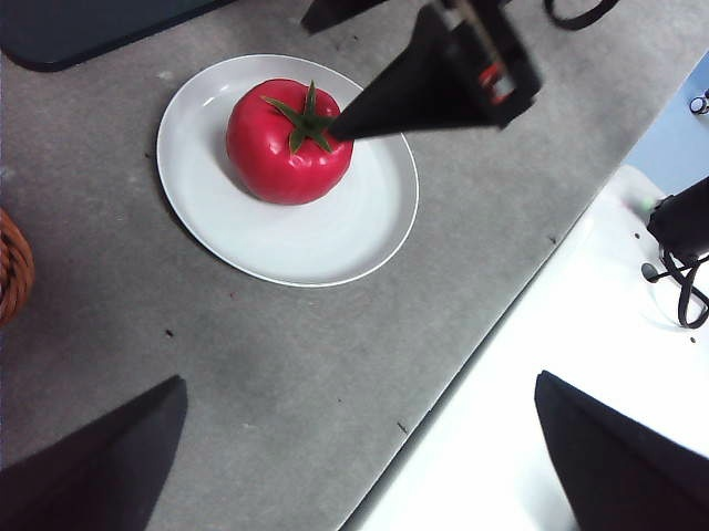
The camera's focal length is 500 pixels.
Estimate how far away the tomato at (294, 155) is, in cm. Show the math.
Actual size: about 7.8 cm
Edge pixels: (259, 84), (316, 198)
Apparent size = sqrt((316 - 259)^2 + (198 - 84)^2) = 127 px
Distance = focal length * actual size / apparent size = 500 * 7.8 / 127 = 30.7 cm
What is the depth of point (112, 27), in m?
0.356
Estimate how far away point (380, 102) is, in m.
0.246
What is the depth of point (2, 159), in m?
0.302
